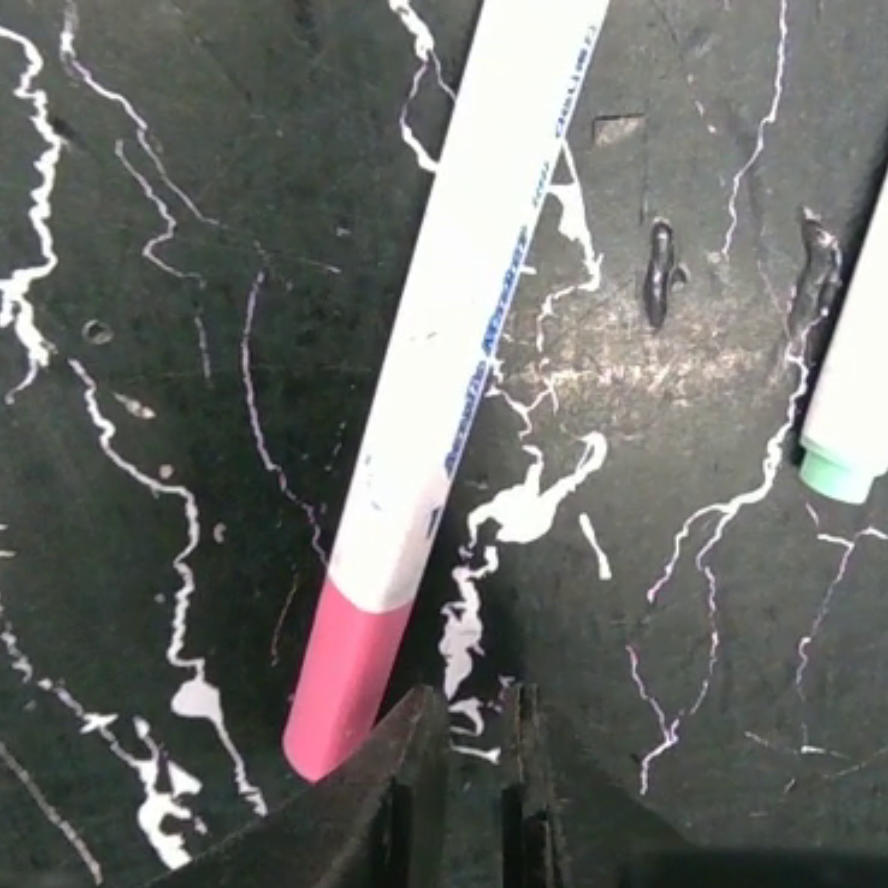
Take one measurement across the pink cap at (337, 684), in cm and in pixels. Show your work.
True size: about 1.2 cm
Edge pixels: (301, 673), (381, 699)
Apparent size = sqrt((381 - 301)^2 + (699 - 673)^2) = 84 px
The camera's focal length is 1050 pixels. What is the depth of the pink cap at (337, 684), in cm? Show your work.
Distance = focal length * true size / apparent size = 1050 * 1.2 / 84 = 15.0 cm
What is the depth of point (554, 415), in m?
0.143
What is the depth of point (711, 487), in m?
0.151
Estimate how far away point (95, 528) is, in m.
0.141
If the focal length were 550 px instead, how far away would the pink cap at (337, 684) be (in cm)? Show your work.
Distance = focal length * true size / apparent size = 550 * 1.2 / 84 = 7.9 cm
